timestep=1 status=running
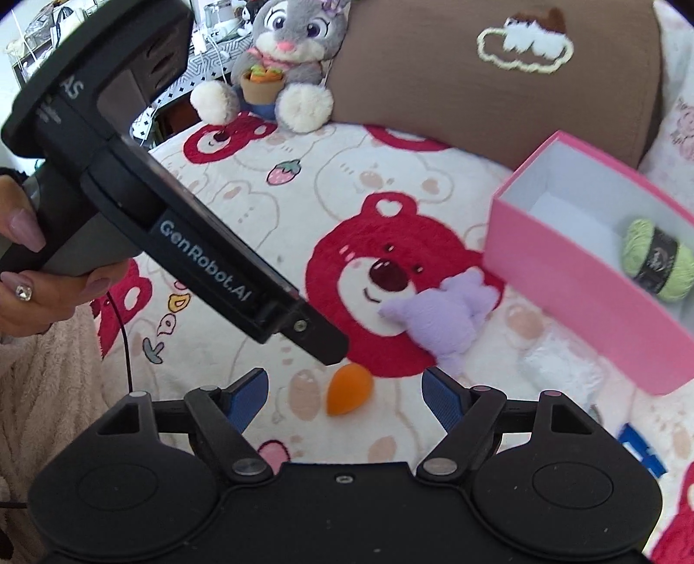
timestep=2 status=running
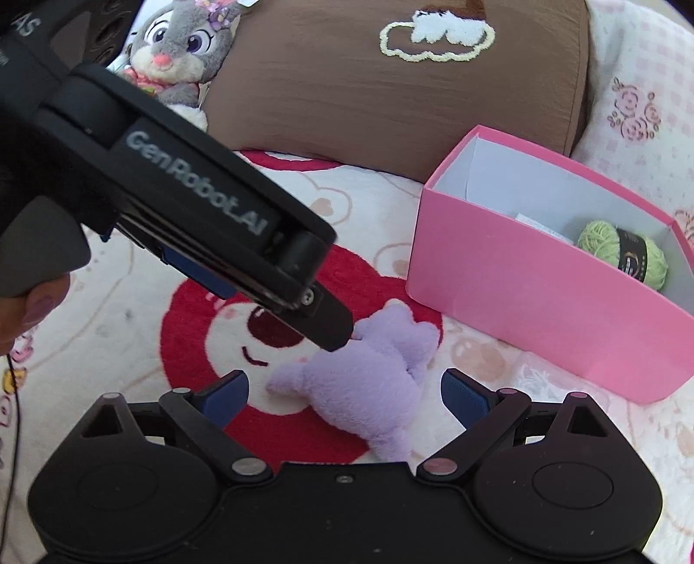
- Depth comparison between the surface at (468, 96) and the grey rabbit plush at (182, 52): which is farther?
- the grey rabbit plush at (182, 52)
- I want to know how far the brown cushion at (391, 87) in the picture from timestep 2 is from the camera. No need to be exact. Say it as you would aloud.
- thirty-four centimetres
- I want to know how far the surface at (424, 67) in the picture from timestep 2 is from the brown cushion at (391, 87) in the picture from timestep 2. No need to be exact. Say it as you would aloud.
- five centimetres
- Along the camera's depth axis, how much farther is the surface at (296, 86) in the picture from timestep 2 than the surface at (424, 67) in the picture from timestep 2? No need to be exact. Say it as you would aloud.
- nine centimetres
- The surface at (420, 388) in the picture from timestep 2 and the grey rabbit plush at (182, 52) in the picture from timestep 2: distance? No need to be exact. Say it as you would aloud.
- sixty-two centimetres
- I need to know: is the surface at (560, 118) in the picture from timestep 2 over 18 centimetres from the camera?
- yes
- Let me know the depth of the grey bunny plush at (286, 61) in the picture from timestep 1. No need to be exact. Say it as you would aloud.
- fifty-two centimetres
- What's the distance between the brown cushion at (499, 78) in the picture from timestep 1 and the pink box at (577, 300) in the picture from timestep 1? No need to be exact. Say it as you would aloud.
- thirty-three centimetres
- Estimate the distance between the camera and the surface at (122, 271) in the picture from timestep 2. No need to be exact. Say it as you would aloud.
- thirty centimetres
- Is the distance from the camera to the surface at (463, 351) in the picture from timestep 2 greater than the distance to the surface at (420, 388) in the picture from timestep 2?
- yes
